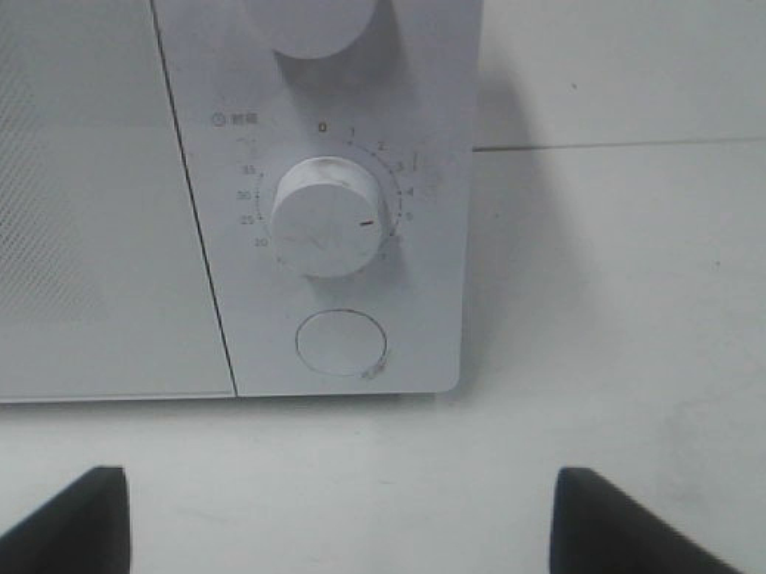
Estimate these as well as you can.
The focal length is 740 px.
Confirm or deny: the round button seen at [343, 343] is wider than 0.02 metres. Yes.
